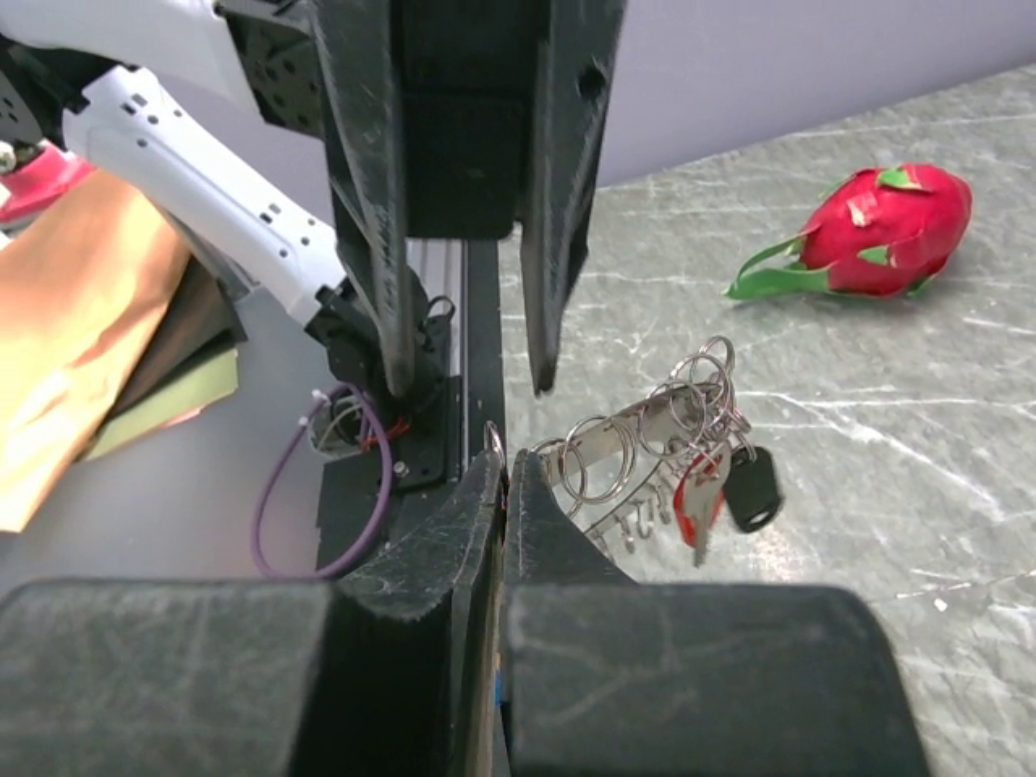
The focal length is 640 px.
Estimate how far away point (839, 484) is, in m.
0.423
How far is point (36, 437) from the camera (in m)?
0.647
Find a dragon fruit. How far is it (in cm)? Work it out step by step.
Location: (883, 235)
Opposite edges: (848, 179), (849, 294)
Span in pixels = sqrt((849 - 848)**2 + (294 - 179)**2) = 115 px
True span ~ 8.7 cm
Distance from the camera = focal length * true span / span in pixels = 640 * 8.7 / 115 = 48.4 cm
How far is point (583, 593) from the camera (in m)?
0.034
